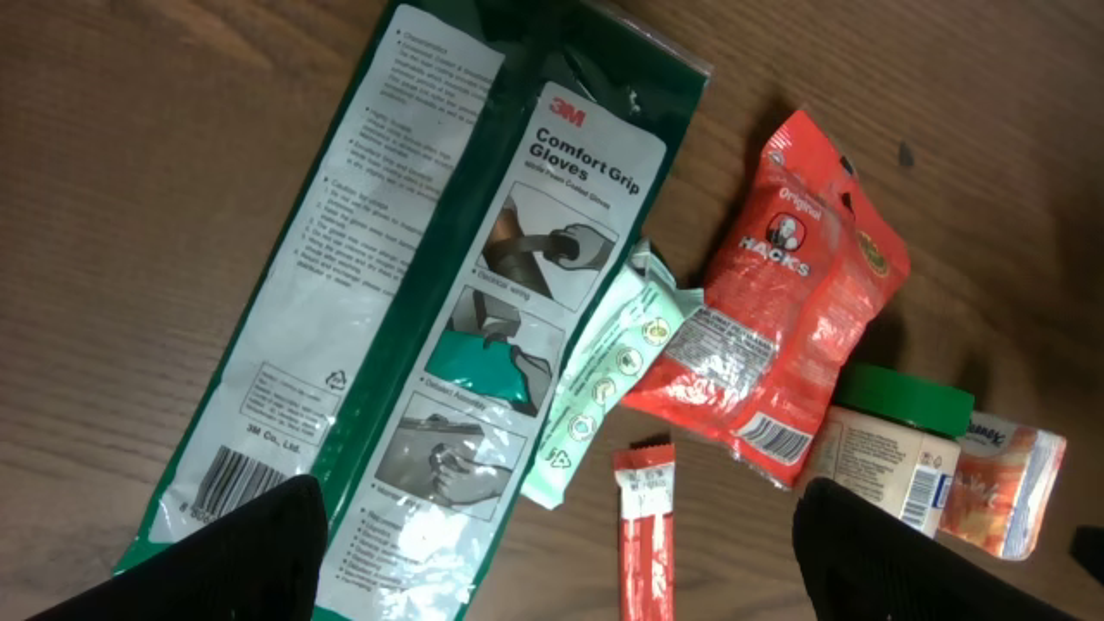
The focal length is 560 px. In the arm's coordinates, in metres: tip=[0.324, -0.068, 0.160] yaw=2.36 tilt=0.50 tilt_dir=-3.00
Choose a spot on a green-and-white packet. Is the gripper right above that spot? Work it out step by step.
Green-and-white packet: at (642, 311)
Going straight down, the gripper lands at: (446, 373)
Offset right in the image ~ 0.088 m
Offset up in the image ~ 0.024 m
Image right, in the arm's axes = (cos(yaw), sin(yaw)) = (cos(2.36), sin(2.36)) = (-0.710, 0.704)
Image up, in the arm's axes = (-sin(yaw), cos(yaw)) = (-0.704, -0.710)
Move = offset right * image right + offset up * image up = 0.088 * (-0.710, 0.704) + 0.024 * (-0.704, -0.710) = (-0.079, 0.045) m
New position = tip + move = (0.324, -0.068) + (-0.079, 0.045) = (0.245, -0.023) m
Length of the move = sqrt((-0.079)**2 + 0.045**2) = 0.091 m
Lined up (within 0.02 m)? 0.091 >= 0.02, so no
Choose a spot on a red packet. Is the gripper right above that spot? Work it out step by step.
Red packet: at (642, 464)
Going straight down, the gripper lands at: (446, 373)
Offset right in the image ~ 0.101 m
Offset up in the image ~ -0.055 m
Image right, in the arm's axes = (cos(yaw), sin(yaw)) = (cos(2.36), sin(2.36)) = (-0.710, 0.704)
Image up, in the arm's axes = (-sin(yaw), cos(yaw)) = (-0.704, -0.710)
Move = offset right * image right + offset up * image up = 0.101 * (-0.710, 0.704) + (-0.055) * (-0.704, -0.710) = (-0.033, 0.110) m
New position = tip + move = (0.324, -0.068) + (-0.033, 0.110) = (0.291, 0.042) m
Length of the move = sqrt((-0.033)**2 + 0.110**2) = 0.115 m
Lined up (within 0.02 m)? 0.115 >= 0.02, so no
